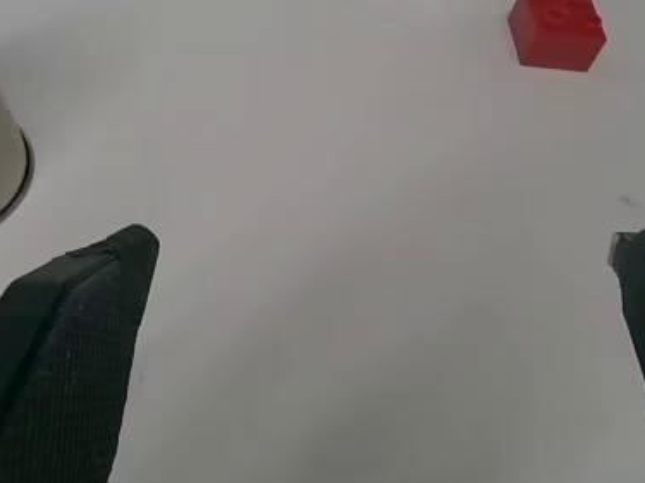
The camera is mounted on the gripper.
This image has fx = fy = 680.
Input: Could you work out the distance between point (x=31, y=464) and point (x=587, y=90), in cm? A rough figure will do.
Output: It comes to 28 centimeters.
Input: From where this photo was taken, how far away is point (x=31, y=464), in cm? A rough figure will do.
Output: About 6 centimeters from the camera.
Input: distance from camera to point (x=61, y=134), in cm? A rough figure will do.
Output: 24 centimeters from the camera.
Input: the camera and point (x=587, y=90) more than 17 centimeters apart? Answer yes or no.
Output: Yes.
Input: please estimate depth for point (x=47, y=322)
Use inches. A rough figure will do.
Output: Point (x=47, y=322) sits about 3 inches away.
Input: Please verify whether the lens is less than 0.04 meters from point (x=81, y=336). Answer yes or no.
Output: No.
